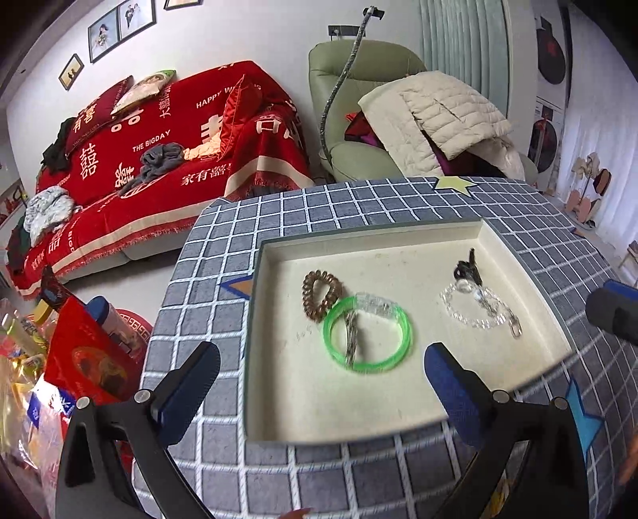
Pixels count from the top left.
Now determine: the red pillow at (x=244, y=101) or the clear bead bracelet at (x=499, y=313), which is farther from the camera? the red pillow
